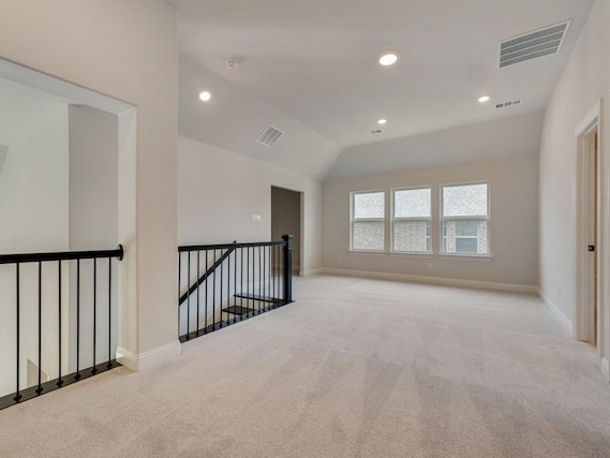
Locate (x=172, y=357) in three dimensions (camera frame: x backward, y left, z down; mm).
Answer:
(-2379, 1100, 1070)

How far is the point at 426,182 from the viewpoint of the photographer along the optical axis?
5.84 meters

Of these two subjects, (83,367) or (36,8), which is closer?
(36,8)

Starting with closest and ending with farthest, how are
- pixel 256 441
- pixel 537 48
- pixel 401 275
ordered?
pixel 256 441, pixel 537 48, pixel 401 275

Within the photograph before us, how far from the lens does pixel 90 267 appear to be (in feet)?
10.8

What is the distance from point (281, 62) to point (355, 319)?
308 centimetres

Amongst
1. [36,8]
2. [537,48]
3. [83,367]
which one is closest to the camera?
[36,8]

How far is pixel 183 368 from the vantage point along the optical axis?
2.23 metres

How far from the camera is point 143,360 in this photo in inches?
86.8

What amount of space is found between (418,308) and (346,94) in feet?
10.2

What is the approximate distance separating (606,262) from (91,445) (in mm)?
3412

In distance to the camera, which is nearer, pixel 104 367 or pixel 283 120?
pixel 104 367

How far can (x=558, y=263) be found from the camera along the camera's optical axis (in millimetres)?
3423

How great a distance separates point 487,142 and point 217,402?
18.4 feet

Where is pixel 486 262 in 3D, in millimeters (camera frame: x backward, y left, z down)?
(-5213, -3465, 631)

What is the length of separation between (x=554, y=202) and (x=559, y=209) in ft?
0.94

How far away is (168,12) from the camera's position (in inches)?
92.8

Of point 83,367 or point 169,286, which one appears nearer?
point 169,286

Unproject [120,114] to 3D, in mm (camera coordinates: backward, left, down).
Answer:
(-2271, 1449, -907)

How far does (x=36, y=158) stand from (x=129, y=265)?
8.86ft

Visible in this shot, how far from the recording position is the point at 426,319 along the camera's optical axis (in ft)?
11.1

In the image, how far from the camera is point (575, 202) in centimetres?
276

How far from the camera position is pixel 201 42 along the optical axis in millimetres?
2814
